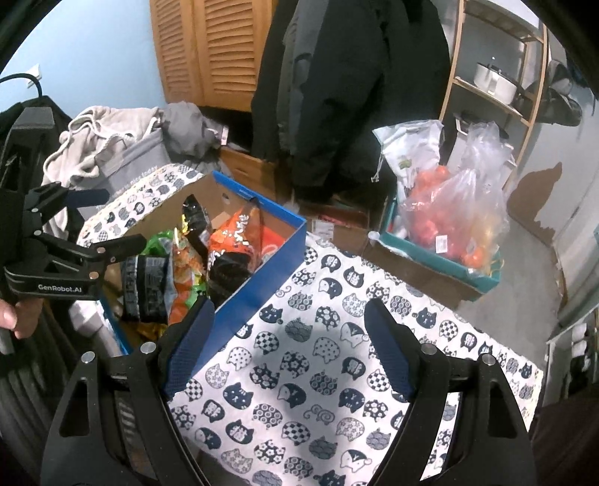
**Question:** How far into the scene is the spot at pixel [343, 331], counting from the camera? Report lengths in mm.
**Answer:** About 336 mm.

**Question:** Does the spot at pixel [437, 352] or the spot at pixel [353, 428] sit farther from the camera?
**Answer:** The spot at pixel [353, 428].

**Question:** Tell me the distance between the camera and the spot at pixel [337, 378]. Report lengths in mm.
**Answer:** About 294 mm.

**Question:** How far does the spot at pixel [353, 428] sit from the spot at pixel [337, 378]? Report lengths in mm.
**Answer:** About 88 mm.

**Question:** I'm trying to tell which is farther from the camera, the spot at pixel [254, 338] or the spot at pixel [259, 379].
**Answer:** The spot at pixel [254, 338].

**Question:** I want to know how far the spot at pixel [245, 160] is from the camera. Report lengths in mm.
**Answer:** About 936 mm.

**Question:** how far the spot at pixel [343, 331] from the spot at pixel [437, 352]
Report lengths in mm.
**Answer:** About 286 mm.

**Question:** Next, the distance between the spot at pixel [254, 338] and the spot at pixel [259, 379]. Report lengths in mm.
**Answer:** About 67 mm.

